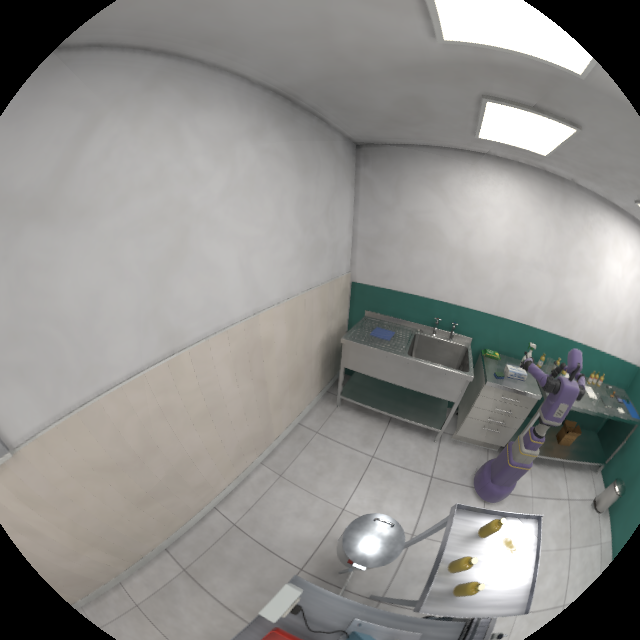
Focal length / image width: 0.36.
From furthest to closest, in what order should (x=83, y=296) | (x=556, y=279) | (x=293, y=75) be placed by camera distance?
(x=556, y=279), (x=293, y=75), (x=83, y=296)

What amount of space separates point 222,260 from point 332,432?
187.0 centimetres

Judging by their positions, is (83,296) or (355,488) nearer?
(83,296)

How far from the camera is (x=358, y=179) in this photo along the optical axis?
1.987 m

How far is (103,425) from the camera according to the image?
22.62 inches

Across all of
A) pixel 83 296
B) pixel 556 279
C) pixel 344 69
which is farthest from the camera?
pixel 556 279

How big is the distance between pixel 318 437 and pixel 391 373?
3.095 ft

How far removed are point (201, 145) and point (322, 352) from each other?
200.5 centimetres

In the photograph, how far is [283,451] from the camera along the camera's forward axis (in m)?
1.856

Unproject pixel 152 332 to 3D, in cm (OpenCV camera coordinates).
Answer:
(-70.4, 5.3, 78.1)

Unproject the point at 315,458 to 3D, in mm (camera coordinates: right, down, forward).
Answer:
(-41, 1251, 1804)

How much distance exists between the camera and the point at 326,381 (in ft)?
8.507

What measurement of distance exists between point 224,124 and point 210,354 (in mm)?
1165

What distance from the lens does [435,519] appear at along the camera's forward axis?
1.155 metres

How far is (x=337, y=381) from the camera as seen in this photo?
2827mm

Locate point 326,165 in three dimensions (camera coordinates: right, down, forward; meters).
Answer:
(0.052, -1.231, 1.534)

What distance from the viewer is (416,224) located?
188.5 centimetres

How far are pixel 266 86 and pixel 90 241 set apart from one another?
3.923ft

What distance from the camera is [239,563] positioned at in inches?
33.49

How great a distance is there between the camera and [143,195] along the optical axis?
58.5cm

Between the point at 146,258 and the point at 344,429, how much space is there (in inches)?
85.74

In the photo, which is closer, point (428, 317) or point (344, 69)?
point (344, 69)

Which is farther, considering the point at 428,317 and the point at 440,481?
the point at 428,317
